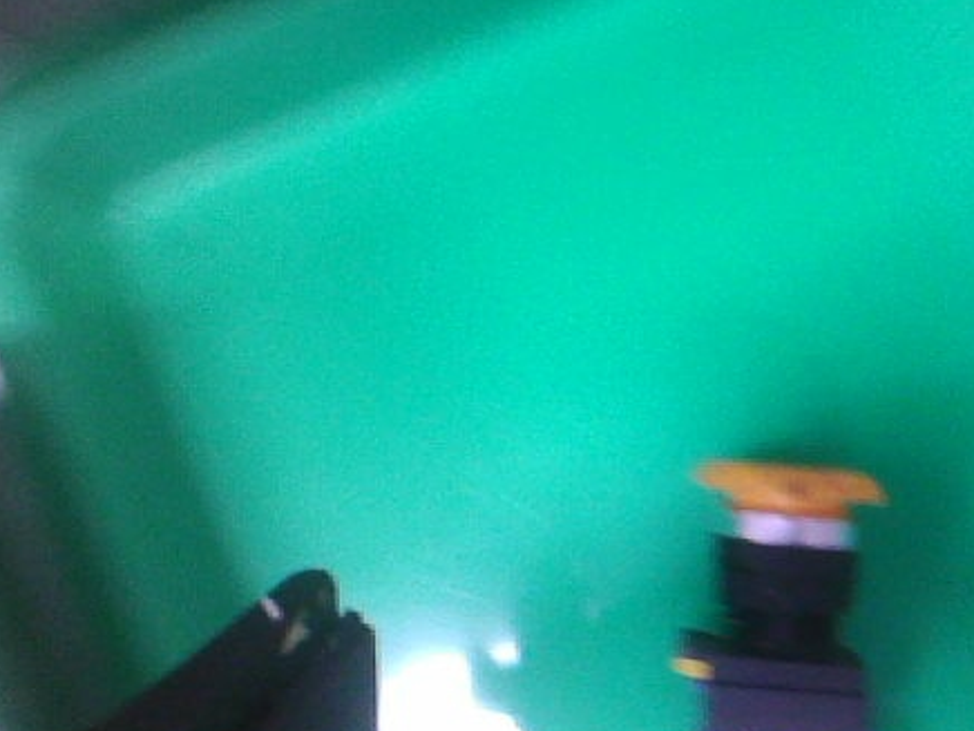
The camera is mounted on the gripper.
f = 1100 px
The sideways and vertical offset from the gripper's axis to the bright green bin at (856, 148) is 4.4 cm right and 2.2 cm up.
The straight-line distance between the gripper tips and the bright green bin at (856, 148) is 17.0 cm.
